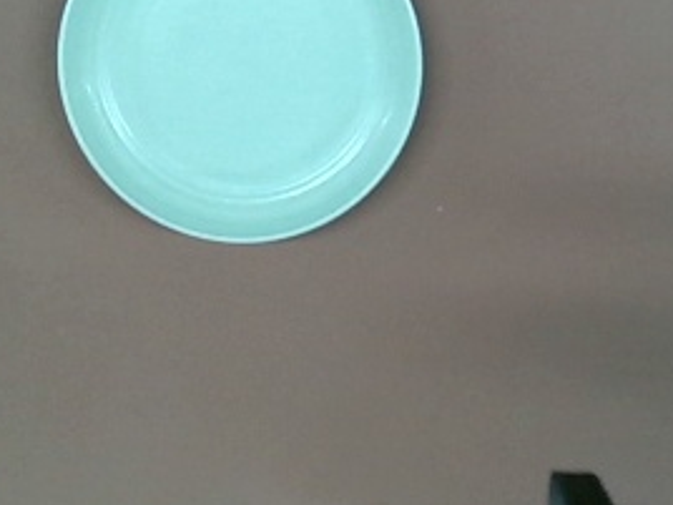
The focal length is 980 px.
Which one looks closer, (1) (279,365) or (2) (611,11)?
(2) (611,11)

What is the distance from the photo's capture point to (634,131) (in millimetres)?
560

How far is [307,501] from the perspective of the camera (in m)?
0.637

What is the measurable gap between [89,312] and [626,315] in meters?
0.325

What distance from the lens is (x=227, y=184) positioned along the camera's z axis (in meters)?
0.563

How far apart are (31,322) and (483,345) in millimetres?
275

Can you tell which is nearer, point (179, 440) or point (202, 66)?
point (202, 66)

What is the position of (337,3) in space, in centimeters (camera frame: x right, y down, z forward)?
(0.1, -13.8, 52.8)

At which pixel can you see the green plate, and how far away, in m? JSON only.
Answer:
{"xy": [237, 64], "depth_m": 0.542}

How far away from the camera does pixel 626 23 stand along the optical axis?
0.540 m

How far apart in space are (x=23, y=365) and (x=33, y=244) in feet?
0.258

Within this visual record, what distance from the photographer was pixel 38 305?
0.595 m

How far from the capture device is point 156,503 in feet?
2.093

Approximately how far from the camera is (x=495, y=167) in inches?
22.31

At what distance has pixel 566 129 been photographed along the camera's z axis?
56.0 cm

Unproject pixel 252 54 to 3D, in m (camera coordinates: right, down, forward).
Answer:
(-0.047, -0.112, 0.539)

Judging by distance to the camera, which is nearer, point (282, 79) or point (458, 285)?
point (282, 79)

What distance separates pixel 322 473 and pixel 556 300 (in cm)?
18.2
